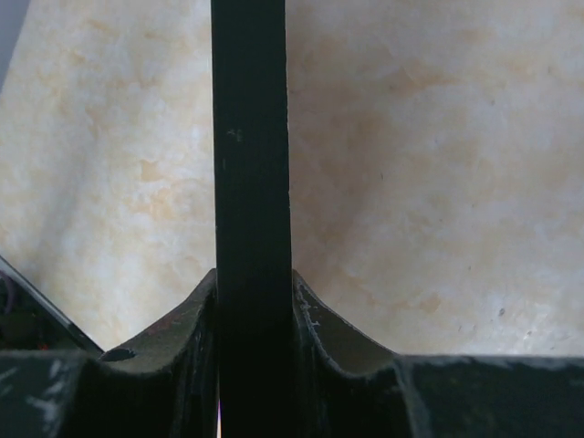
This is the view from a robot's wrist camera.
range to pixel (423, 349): 367 mm
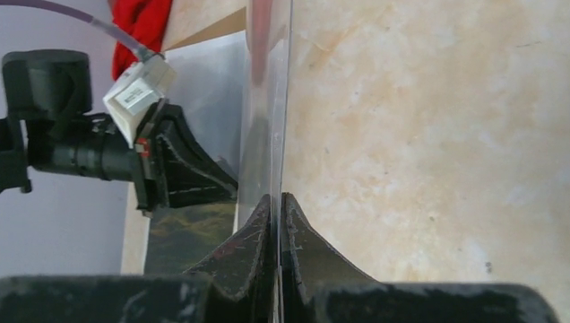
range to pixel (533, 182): 208 mm
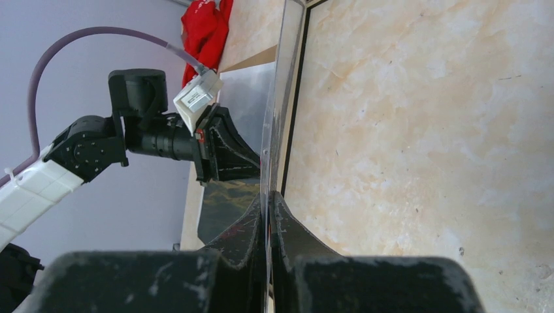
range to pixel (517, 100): 190 mm
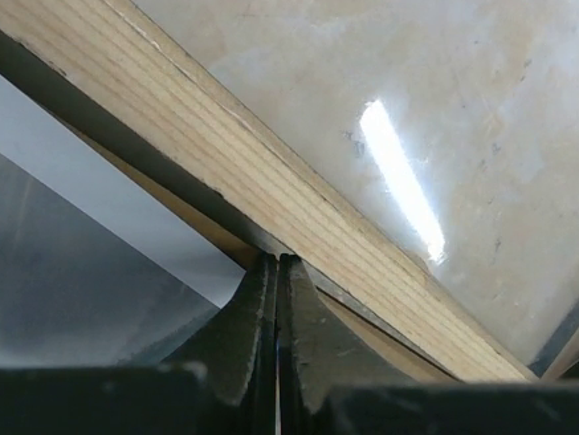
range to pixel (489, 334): 211 mm
